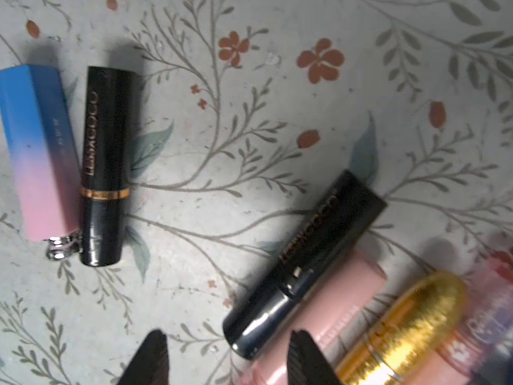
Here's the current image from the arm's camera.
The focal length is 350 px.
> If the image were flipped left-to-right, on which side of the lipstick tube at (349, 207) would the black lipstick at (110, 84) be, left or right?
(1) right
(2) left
(1)
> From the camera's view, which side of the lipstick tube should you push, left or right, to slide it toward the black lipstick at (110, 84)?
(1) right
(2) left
(1)
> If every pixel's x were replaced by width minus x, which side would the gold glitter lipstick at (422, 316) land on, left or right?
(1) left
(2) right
(1)
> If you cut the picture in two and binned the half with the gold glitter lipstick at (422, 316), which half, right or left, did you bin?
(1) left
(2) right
(2)
